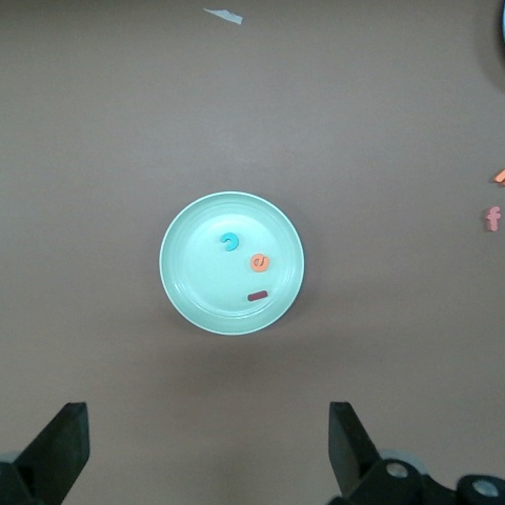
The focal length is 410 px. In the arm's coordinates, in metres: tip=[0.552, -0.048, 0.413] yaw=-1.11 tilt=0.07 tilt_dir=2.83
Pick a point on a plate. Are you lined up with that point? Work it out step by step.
Plate: pixel (230, 251)
Going straight down, the gripper lands at: (243, 260)
Gap right in the picture ≈ -0.017 m
Gap up in the picture ≈ 0.012 m
Picture right, in the arm's axes = (cos(yaw), sin(yaw)) = (cos(-1.11), sin(-1.11)) = (0.445, -0.896)
Picture up, in the arm's axes = (-sin(yaw), cos(yaw)) = (0.896, 0.445)
Move = gap right * picture right + gap up * picture up = -0.017 * (0.445, -0.896) + 0.012 * (0.896, 0.445) = (0.003, 0.021) m
Target = tip + move = (0.552, -0.048) + (0.003, 0.021) = (0.555, -0.027) m
Distance to move = sqrt(0.003^2 + 0.021^2) = 0.021 m
Lined up (within 0.02 m)? 0.021 >= 0.02, so no
